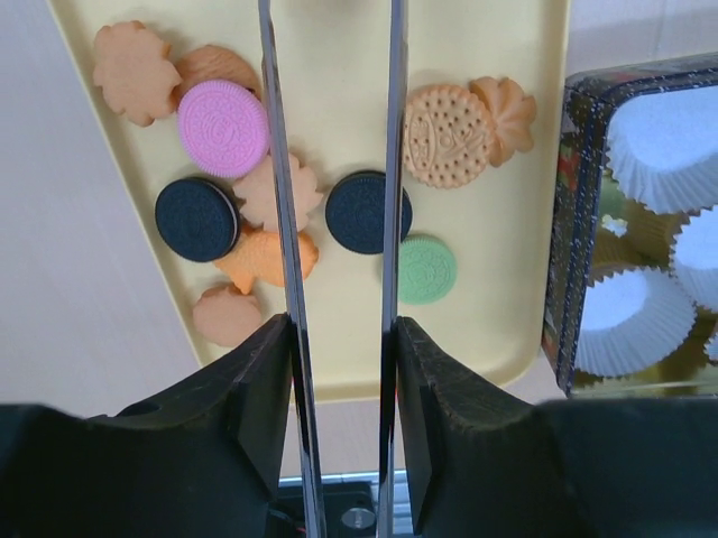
Please report the distance between the lens and the spot at column 83, row 367. Roughly is fine. Reply in plain English.
Answer: The spot at column 83, row 367 sits about 31 cm away.
what is distance of the spot at column 24, row 182 to the camera
Roughly is fine. Reply in plain English.
Answer: The camera is 24 cm from the spot at column 24, row 182.
Work out how far the spot at column 571, row 124 is from the spot at column 24, row 182. Roughly is fine. Reply in plain English.
Answer: Around 29 cm.
The spot at column 83, row 367 from the spot at column 528, row 107, distance? Roughly is fine. Reply in plain English.
Answer: Roughly 33 cm in a straight line.
The spot at column 583, row 349 and the spot at column 571, row 124: which of them is farther from the lens? Reply in plain English.
Answer: The spot at column 583, row 349 is the farther one.
From where this photo was taken, how far away is the spot at column 528, row 107? Roughly is fine. Reply in plain English.
Answer: 21 cm from the camera.
